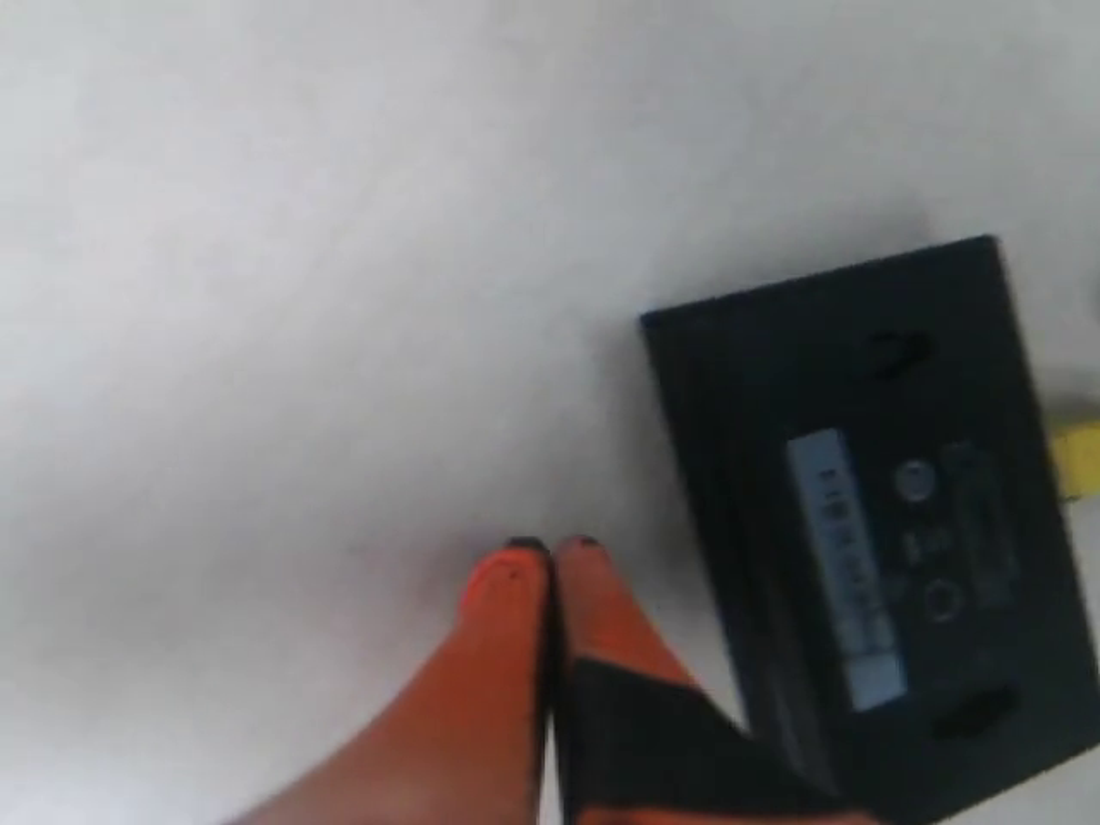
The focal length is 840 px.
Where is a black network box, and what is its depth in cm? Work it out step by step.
Location: (853, 411)
Opposite edges: (713, 587), (1058, 500)
Size in the image = √((1058 - 713)² + (587 - 500)²) = 356 px
Real size ≈ 5.0 cm
Depth = focal length × real size / size in the image = 840 × 5.0 / 356 = 11.8 cm
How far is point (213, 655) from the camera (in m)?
0.117
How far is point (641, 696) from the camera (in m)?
0.078
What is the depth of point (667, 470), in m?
0.138
